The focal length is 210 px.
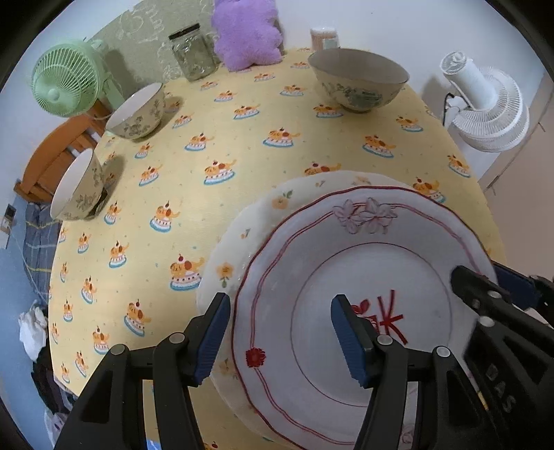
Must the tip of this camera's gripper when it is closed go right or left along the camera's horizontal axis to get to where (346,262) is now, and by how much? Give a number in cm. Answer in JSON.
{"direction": "right", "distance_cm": 4.7}

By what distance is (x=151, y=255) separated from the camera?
0.201 meters

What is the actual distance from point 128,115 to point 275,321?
42.7 cm

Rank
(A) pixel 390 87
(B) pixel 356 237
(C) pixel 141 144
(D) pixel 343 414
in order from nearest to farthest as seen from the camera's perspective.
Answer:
(D) pixel 343 414, (B) pixel 356 237, (A) pixel 390 87, (C) pixel 141 144

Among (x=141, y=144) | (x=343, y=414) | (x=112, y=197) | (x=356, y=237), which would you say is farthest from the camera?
(x=141, y=144)

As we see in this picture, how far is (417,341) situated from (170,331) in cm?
20.7

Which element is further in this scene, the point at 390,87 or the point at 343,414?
the point at 390,87

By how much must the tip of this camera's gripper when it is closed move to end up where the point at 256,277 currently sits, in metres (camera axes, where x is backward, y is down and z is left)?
(-0.002, -0.012, 0.014)

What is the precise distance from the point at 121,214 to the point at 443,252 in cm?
35.7

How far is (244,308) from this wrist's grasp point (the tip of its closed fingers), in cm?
2.2

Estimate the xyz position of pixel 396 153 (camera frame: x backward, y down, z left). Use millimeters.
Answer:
(-201, -100, -133)

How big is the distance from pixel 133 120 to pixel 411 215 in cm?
36.7

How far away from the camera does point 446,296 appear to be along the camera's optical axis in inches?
4.49

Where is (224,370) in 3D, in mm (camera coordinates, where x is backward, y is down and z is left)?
(-113, 81, 34)

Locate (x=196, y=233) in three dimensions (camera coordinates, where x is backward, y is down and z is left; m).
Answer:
(-0.200, -0.008, 0.082)

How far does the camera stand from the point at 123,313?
182mm

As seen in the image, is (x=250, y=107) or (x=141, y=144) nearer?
(x=250, y=107)

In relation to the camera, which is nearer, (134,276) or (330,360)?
(330,360)

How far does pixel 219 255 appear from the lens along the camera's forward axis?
0.469 ft

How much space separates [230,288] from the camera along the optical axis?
12.8 centimetres

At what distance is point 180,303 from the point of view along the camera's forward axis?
0.177 m

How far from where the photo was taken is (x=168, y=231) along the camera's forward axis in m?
0.208

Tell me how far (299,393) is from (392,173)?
21.5 centimetres

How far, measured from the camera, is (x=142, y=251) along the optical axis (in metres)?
0.205

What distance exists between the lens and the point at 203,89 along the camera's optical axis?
322mm

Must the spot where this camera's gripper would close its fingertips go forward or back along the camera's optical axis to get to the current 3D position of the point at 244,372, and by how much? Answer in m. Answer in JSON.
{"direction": "back", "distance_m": 0.019}

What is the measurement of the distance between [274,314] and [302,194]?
8.3 cm
